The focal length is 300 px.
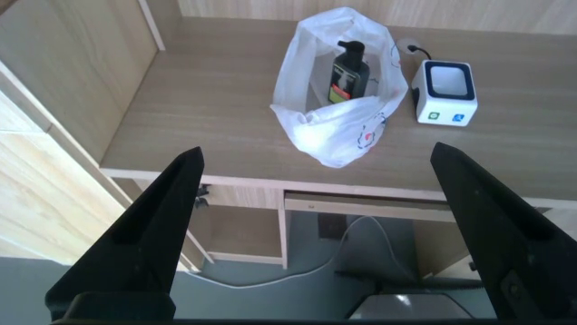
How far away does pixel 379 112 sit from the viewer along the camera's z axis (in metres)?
0.47

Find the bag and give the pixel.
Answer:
[347,117]

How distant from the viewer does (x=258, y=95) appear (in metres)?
0.60

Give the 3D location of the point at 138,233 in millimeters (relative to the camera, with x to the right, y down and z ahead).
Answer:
(-42, 20, 85)

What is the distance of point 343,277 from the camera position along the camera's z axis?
3.441 feet

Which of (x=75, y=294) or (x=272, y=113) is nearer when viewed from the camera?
(x=75, y=294)

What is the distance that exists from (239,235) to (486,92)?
81.1cm

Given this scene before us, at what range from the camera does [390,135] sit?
1.804 feet

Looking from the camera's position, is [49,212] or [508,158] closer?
[508,158]

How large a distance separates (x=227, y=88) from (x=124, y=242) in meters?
0.56

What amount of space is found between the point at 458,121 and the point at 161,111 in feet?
1.81

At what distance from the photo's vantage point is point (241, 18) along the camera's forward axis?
75.3 cm

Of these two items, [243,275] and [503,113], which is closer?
[503,113]

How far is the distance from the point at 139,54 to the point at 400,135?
53.1 cm

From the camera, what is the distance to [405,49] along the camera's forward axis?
691 mm

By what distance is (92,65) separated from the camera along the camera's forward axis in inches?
18.89

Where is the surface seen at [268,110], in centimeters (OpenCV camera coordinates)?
(-3.9, -9.9, 58.2)

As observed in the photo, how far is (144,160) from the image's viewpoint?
0.51 metres
